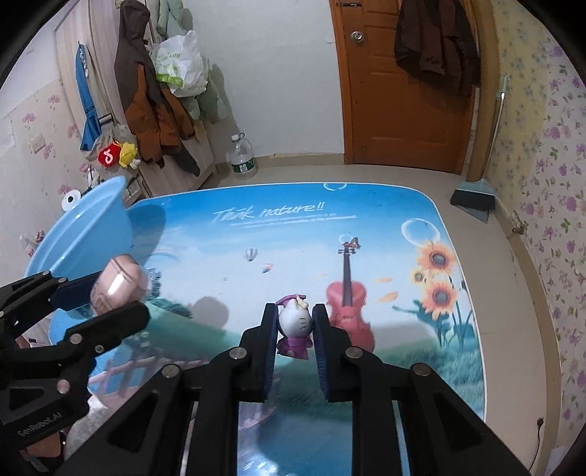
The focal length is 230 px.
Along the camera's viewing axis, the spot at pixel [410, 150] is 121 cm out.
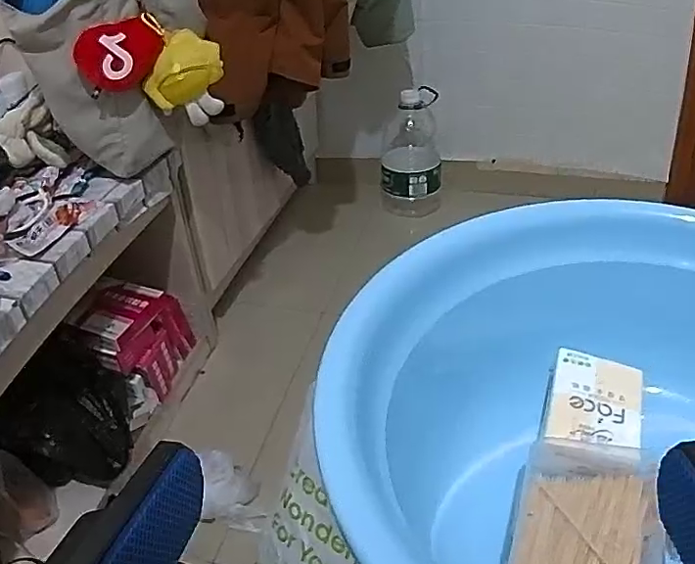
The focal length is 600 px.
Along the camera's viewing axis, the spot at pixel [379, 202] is 158 cm out.
